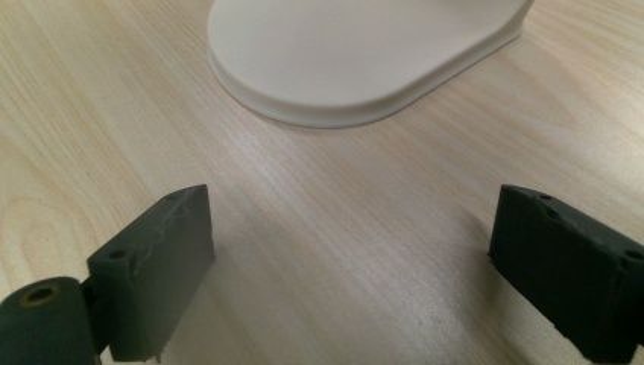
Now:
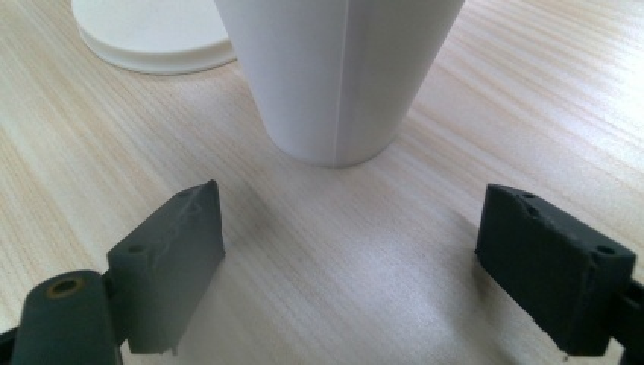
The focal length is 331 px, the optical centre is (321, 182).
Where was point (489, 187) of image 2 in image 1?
on the gripper
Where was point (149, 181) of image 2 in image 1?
[320, 265]
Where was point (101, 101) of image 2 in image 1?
[246, 155]
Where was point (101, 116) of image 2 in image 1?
[249, 175]
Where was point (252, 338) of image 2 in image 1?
out of view
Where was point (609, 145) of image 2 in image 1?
out of view
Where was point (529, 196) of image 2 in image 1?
on the gripper
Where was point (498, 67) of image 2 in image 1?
out of view
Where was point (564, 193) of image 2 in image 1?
out of view
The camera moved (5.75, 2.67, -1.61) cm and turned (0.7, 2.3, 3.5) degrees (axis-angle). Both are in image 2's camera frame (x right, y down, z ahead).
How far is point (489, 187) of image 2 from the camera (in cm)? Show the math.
Match in image 1: it moves with the camera, so can't triangulate
Depth by eye ≈ 8.4 cm
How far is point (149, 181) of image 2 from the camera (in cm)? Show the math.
Match in image 1: (320, 265)
Lens distortion: small
With the camera's turn undone = (320, 265) rotated by (-0.7, -2.3, -3.5) degrees = (312, 270)
Shift in x = 312 - 149 = 163 px
Pixels from centre = 312 - 321 = -9 px
Depth = (focal length * move right - pixels from centre * move ahead) / shift = (331 * 5.75 - (-9) * (-1.61)) / 163 = (1903.25 - 14.49) / 163 = 1888.76 / 163 = 11.6 cm
